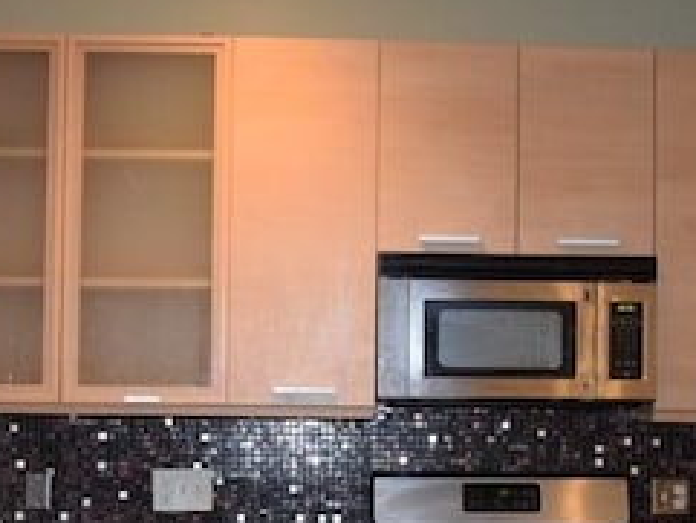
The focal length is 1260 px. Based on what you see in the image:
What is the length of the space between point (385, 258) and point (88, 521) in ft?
3.72

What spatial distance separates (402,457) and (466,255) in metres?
0.64

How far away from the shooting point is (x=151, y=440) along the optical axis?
3.55 meters

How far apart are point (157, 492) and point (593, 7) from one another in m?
1.87

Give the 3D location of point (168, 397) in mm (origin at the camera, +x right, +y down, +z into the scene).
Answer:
(-467, 356, 3275)

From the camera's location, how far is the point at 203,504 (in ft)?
11.5

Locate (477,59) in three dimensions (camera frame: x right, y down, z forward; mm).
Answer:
(342, -526, 3354)

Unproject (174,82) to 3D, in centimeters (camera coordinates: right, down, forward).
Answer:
(-46, -47, 342)

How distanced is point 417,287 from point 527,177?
413 mm

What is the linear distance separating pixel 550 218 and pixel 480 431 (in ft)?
2.19

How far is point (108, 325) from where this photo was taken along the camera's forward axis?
334 centimetres

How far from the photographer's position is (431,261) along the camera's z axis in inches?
129

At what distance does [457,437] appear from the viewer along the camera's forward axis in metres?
3.56

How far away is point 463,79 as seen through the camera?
335 centimetres

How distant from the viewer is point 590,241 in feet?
10.9

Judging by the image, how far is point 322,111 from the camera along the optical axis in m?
3.34

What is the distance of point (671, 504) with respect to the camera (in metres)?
3.55

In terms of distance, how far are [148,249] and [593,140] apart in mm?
1214
